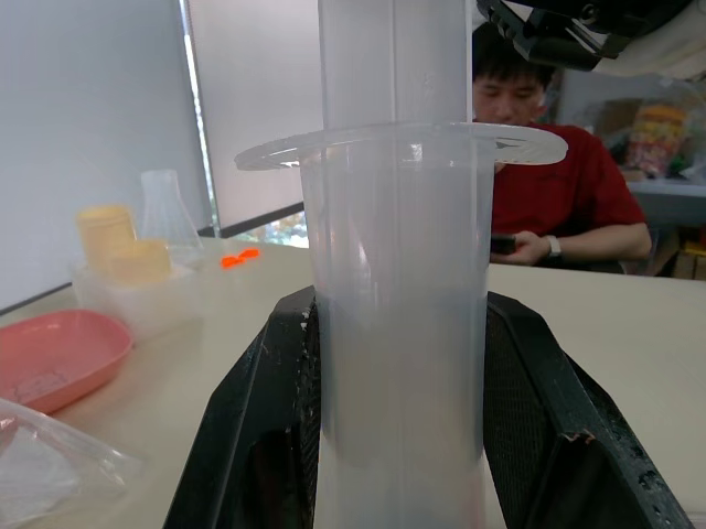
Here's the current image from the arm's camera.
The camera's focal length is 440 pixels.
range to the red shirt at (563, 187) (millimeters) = 955
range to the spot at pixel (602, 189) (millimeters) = 922
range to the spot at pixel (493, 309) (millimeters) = 82
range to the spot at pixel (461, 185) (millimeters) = 74
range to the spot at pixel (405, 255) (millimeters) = 75
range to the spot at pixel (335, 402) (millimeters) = 85
